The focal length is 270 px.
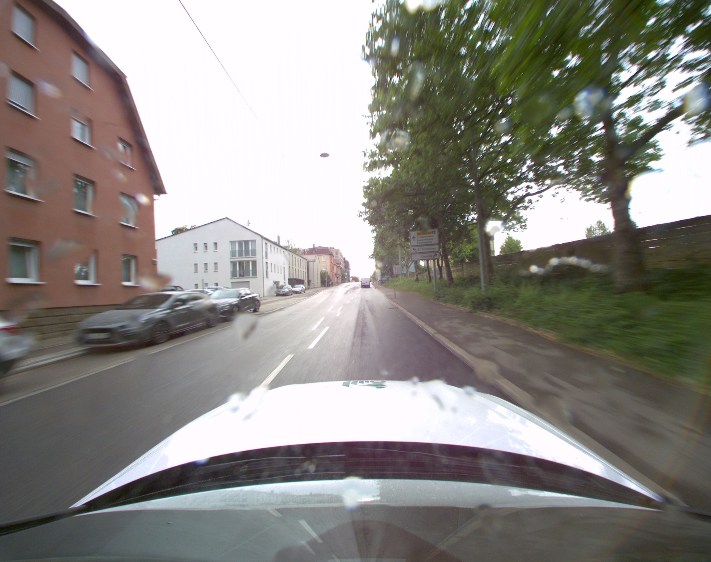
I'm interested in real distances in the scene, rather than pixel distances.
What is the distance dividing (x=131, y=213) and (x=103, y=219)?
1.80 metres

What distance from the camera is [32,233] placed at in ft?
30.7

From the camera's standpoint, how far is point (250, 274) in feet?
118

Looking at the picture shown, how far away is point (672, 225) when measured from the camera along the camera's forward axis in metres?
8.51

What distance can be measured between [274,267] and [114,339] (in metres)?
35.7

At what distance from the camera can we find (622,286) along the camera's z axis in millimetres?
6839

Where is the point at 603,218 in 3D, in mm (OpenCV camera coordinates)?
(60812, -14938, 66619)

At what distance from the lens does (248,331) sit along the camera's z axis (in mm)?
8700

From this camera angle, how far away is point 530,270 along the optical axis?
46.7 feet

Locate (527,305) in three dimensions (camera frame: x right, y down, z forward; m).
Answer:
(4.58, 0.69, 7.27)

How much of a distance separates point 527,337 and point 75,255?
16125mm

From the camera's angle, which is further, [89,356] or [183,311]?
[183,311]

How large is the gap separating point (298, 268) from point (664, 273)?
60.3 m

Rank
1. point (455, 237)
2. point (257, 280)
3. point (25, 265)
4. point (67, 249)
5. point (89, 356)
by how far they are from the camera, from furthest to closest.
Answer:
point (257, 280)
point (455, 237)
point (67, 249)
point (25, 265)
point (89, 356)

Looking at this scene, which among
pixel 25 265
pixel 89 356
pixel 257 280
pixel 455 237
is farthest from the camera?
pixel 257 280

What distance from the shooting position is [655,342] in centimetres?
393

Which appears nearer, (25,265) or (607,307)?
(607,307)

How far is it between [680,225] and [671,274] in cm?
190

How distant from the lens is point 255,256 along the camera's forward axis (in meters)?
35.9

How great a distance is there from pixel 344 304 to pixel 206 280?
2651cm

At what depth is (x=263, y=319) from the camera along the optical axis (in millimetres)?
11643

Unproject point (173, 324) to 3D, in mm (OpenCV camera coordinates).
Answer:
(-5613, 1331, 7991)

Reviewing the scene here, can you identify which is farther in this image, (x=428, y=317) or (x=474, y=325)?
(x=428, y=317)
